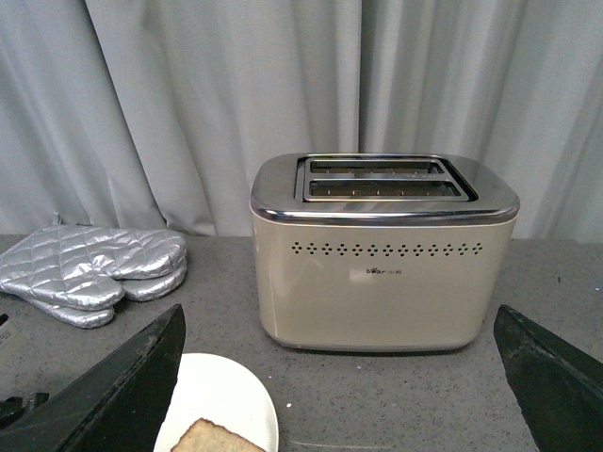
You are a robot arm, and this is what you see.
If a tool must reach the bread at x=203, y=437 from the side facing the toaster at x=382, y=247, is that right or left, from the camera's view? right
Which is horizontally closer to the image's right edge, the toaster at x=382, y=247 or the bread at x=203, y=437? the toaster
